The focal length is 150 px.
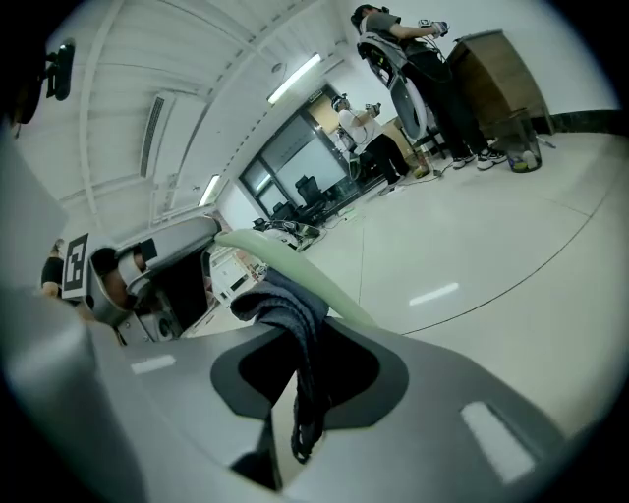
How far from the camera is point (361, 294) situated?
0.532 metres

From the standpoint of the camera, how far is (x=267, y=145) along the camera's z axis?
336.1cm

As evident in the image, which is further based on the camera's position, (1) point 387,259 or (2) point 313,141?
(2) point 313,141

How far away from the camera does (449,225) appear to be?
478 millimetres

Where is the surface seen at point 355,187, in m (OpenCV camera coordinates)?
(0.921, -1.385, 3.210)

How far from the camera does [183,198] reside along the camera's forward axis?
3047 millimetres

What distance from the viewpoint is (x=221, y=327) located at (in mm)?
1333

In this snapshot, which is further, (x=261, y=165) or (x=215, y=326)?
(x=261, y=165)

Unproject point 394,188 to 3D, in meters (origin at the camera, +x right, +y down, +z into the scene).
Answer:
(0.903, -0.675, 1.509)

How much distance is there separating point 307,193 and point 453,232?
9.347 ft

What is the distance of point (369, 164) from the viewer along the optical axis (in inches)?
114.03

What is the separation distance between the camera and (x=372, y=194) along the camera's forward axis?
7.839 ft

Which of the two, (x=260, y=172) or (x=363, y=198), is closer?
(x=363, y=198)

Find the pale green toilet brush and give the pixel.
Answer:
[260, 248]

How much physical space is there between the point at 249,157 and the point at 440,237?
455.5 cm

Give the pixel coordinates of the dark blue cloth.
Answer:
[286,301]

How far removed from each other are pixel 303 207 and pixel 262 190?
5.682 feet

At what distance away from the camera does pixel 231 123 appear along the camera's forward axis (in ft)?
7.346

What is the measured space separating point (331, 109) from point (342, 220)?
2.661m
